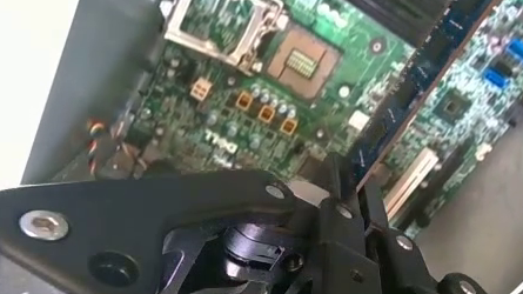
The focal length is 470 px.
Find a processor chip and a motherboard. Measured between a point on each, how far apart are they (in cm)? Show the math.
Processor chip: pixel (303, 62), depth ≈ 32.8 cm
Motherboard: pixel (290, 39), depth ≈ 31.7 cm
Gap across the image ≈ 1.5 cm
Depth gap = 32.8 - 31.7 = 1.1 cm
Straight-line distance = √(gap across the image² + depth gap²) = √(1.5² + 1.1²) = 1.9 cm
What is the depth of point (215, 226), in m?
0.098
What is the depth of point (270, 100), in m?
0.338
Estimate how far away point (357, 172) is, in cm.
14.9
